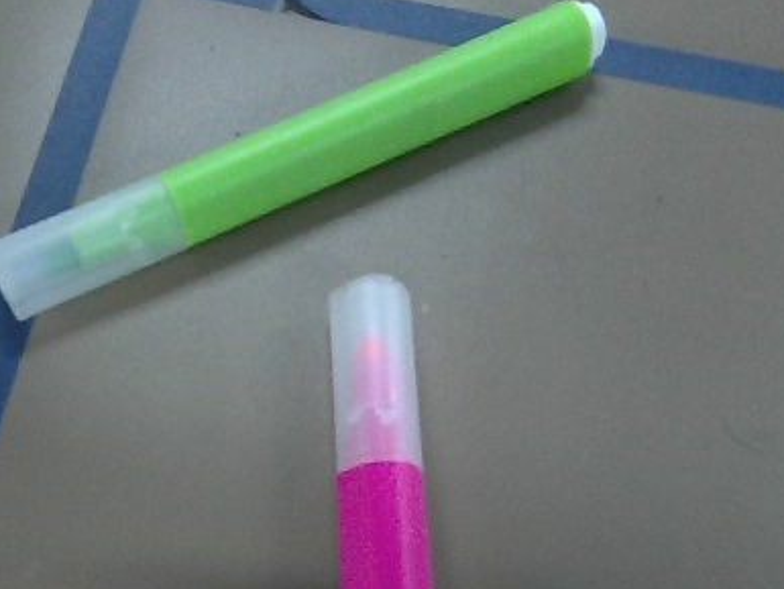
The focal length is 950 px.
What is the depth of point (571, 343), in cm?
18.3
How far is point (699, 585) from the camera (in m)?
0.168
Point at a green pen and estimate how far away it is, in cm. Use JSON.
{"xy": [145, 223], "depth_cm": 17.6}
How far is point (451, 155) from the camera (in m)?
0.196
